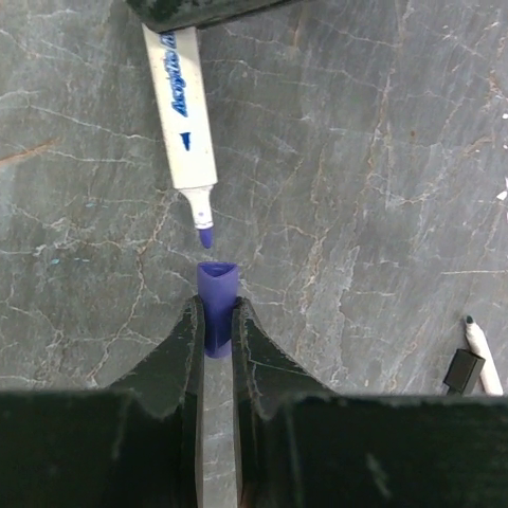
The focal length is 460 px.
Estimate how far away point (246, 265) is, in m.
0.168
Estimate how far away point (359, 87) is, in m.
0.170
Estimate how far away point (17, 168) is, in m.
0.121
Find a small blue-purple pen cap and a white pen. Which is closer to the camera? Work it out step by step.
Small blue-purple pen cap: pixel (216, 274), depth ≈ 14.0 cm
White pen: pixel (173, 47), depth ≈ 11.5 cm
Compare the depths: 11.5 < 14.0
Closer to the camera: white pen
